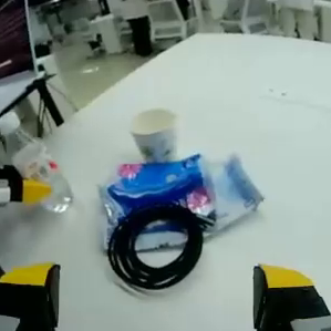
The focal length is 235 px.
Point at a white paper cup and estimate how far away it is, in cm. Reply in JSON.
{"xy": [154, 134], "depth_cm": 32.5}
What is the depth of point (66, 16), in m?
4.147
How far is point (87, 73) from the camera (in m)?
3.388
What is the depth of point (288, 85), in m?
0.504
